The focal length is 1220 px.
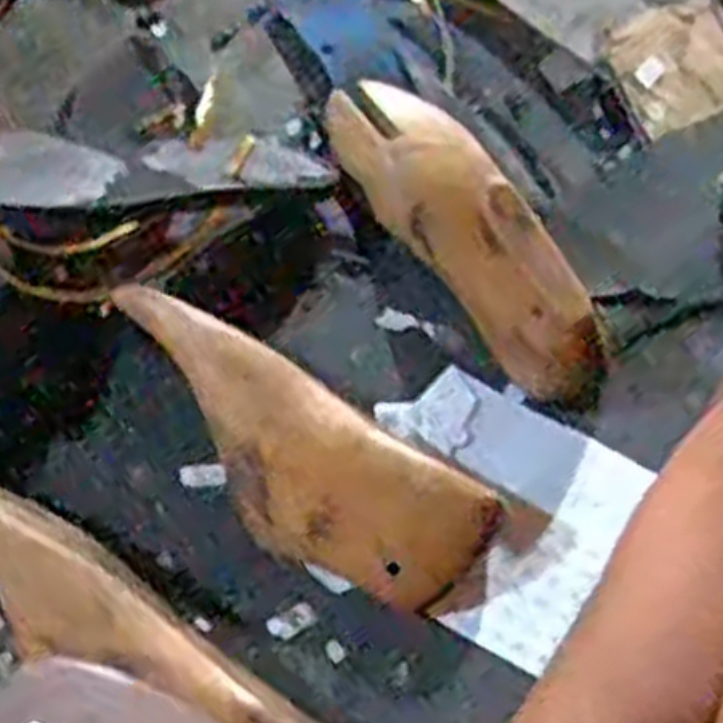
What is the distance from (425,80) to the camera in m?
0.746

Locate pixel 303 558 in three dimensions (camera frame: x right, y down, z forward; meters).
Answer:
(-0.028, 0.097, 0.597)

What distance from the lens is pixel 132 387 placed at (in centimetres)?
63.4

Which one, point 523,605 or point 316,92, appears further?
point 316,92

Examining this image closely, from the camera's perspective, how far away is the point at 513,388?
659 millimetres

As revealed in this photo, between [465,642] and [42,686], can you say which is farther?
[465,642]

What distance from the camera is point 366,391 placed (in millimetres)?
654

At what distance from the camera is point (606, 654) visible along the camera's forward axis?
1.737ft

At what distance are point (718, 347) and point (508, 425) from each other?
11.8 cm

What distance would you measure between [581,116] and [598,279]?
108 millimetres

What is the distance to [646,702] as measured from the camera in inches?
20.46

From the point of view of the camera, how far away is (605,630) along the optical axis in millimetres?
533

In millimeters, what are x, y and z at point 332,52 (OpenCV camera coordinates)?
(-18, -190, 757)

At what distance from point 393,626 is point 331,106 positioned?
0.312 metres

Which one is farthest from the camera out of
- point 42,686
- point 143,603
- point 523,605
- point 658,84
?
point 658,84

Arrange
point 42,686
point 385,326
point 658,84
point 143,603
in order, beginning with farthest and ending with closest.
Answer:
point 658,84 → point 385,326 → point 143,603 → point 42,686

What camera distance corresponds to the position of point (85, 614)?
525 mm

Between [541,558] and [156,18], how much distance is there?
1.333 ft

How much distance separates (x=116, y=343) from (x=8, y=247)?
0.075 metres

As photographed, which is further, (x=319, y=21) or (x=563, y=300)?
(x=319, y=21)

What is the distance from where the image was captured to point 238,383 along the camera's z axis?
0.593 m

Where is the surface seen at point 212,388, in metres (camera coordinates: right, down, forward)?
(-0.073, 0.013, 0.595)

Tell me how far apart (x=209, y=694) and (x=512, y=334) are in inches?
9.46
